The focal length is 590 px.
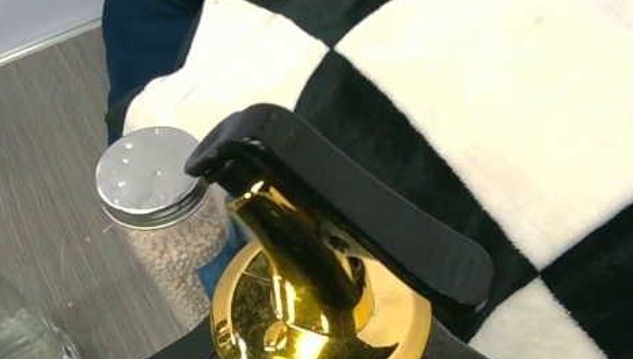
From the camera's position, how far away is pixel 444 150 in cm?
24.1

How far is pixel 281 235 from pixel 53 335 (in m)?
0.362

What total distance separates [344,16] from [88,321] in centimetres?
27.6

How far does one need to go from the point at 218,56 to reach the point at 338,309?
32.5cm

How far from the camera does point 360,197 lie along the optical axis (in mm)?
70

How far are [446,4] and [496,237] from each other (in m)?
0.120

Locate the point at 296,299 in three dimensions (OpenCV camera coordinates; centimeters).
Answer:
(-0.3, 1.7, 8.3)

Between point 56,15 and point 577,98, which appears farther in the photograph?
point 56,15

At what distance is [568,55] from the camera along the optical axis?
0.244 m

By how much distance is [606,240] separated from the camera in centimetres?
19.8

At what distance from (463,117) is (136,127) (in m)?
0.260

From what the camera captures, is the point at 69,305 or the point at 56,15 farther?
the point at 56,15

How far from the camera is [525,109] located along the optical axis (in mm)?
234

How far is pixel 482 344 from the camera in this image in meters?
0.217

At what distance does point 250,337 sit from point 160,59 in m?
0.513

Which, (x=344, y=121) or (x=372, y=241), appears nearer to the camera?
(x=372, y=241)

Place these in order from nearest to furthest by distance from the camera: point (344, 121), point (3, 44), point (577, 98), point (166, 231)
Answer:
point (577, 98) < point (344, 121) < point (166, 231) < point (3, 44)

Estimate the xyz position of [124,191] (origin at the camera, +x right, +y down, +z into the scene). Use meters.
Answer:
(-0.095, 0.006, 0.293)

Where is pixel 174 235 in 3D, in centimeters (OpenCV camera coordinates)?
(-7.3, 2.9, 30.4)

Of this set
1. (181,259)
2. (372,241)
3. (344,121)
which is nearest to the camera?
(372,241)

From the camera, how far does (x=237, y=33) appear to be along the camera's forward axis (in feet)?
1.234

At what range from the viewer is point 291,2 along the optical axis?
34.8 centimetres

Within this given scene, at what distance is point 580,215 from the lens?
20.5cm
